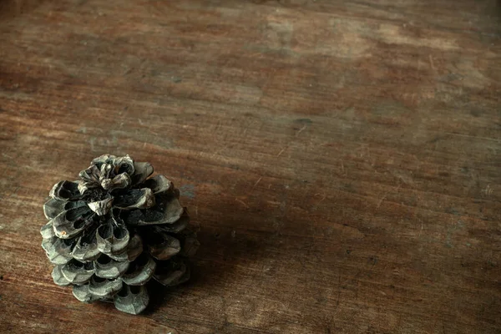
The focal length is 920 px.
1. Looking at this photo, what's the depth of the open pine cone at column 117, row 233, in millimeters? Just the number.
374
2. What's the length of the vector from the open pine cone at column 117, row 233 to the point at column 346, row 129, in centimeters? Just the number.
15.5
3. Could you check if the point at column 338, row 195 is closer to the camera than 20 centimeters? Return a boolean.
False
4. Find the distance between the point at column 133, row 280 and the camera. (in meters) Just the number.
0.382
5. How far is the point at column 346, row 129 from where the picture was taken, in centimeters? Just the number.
47.9
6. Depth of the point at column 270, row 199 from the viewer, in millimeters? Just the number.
441
